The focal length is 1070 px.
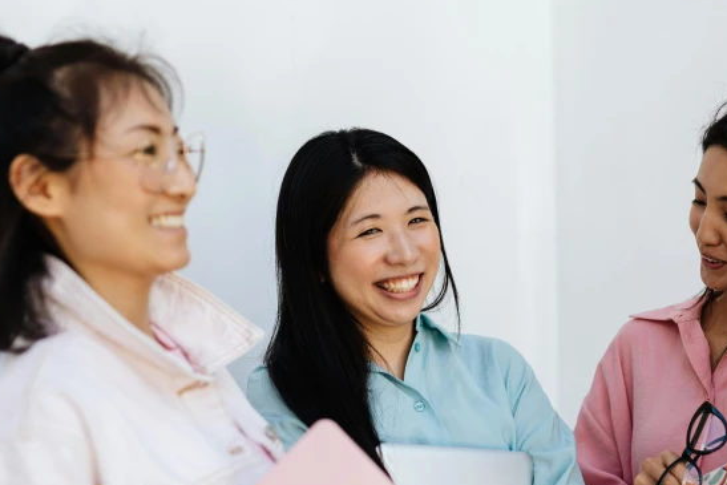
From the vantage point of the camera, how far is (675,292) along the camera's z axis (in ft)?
8.11

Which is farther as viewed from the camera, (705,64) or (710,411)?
(705,64)

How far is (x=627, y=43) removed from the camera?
103 inches

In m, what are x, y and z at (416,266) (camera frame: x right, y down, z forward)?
(0.08, 0.03, 1.52)

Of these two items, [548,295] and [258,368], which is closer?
[258,368]

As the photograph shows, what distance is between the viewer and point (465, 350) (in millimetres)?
1598

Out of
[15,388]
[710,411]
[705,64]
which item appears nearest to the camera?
[15,388]

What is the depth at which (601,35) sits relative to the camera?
2.66 m

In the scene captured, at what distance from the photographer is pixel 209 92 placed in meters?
1.95

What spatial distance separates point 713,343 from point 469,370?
0.39m

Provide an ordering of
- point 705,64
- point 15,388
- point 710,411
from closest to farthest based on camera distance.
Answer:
point 15,388, point 710,411, point 705,64

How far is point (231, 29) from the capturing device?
1989 millimetres

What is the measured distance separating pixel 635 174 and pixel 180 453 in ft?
5.85

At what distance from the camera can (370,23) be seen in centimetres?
226

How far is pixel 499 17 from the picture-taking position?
261cm

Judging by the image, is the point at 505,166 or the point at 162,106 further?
the point at 505,166

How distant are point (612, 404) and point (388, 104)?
89 cm

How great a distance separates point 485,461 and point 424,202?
393mm

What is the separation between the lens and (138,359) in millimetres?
1101

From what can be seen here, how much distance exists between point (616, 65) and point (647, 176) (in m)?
0.29

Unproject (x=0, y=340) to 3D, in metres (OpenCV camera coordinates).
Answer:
(-0.36, 0.10, 1.07)

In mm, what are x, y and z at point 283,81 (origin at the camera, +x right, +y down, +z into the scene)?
(-153, -310, 2083)

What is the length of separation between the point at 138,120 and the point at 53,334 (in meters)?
0.23
